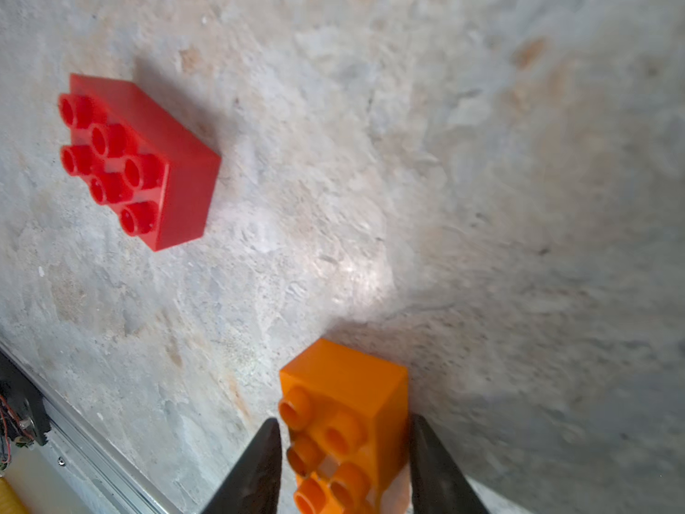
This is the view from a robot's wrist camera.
Measured in the wrist cam image, the orange brick's vertical distance from the end effector's aim line is 2.0 cm up.
Relative to the camera, the orange brick sits at a depth of 7.9 cm.
